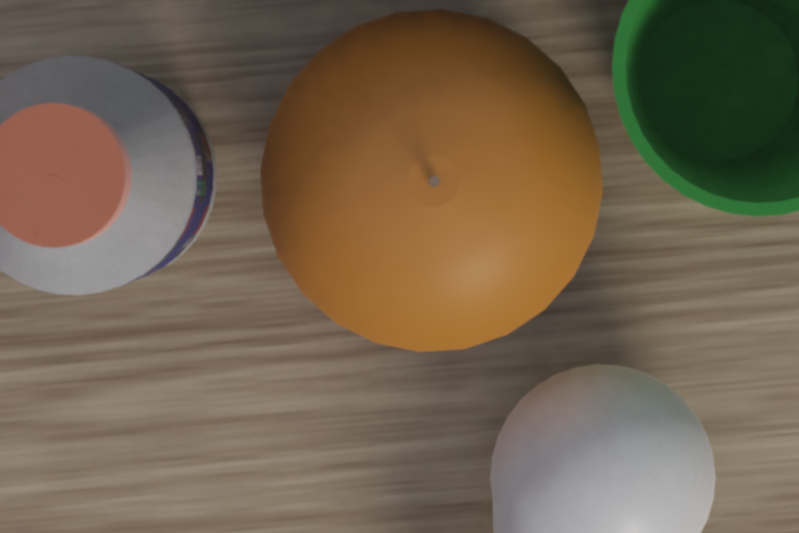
(1) Tell me the distance between the bottle located at (97, 175) and point (197, 434). (Unit: cm)
Solution: 13.1
(2) Tell me the distance between point (662, 128) and point (434, 148). (Unit: cm)
Solution: 9.1
(3) Tell me the distance between point (417, 140) and point (156, 72). (Unit: cm)
Solution: 10.0
